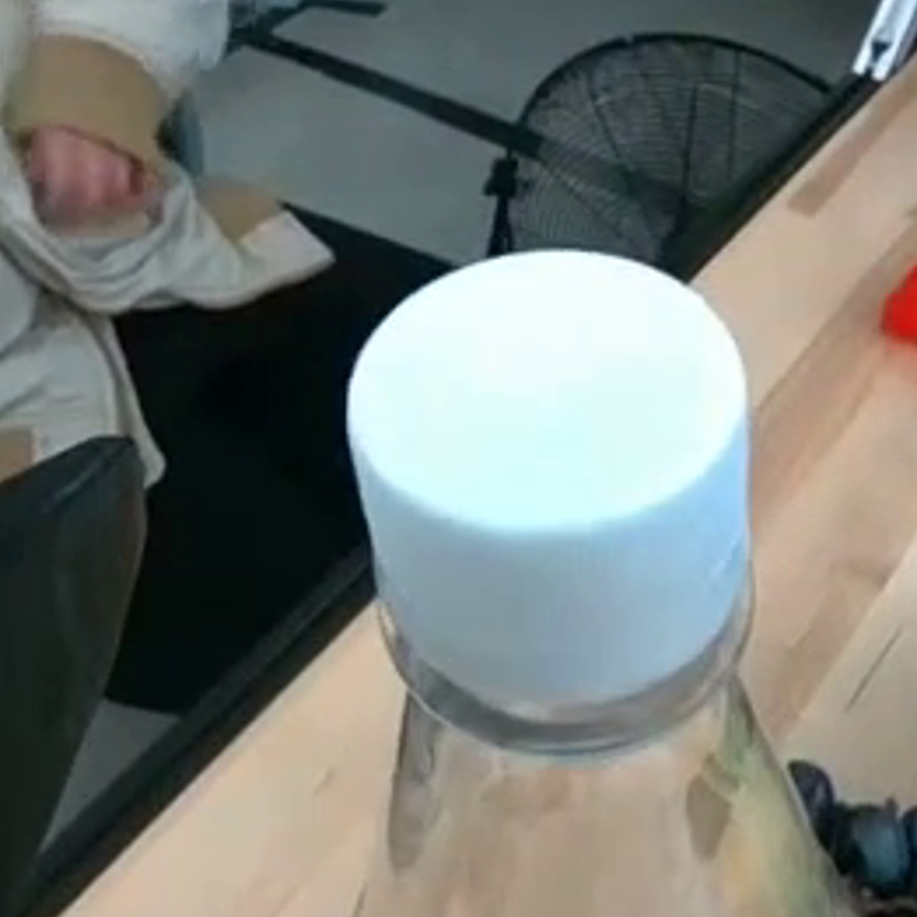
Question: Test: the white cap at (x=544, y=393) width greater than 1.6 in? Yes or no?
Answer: no

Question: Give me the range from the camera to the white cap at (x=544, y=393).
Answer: 83 mm

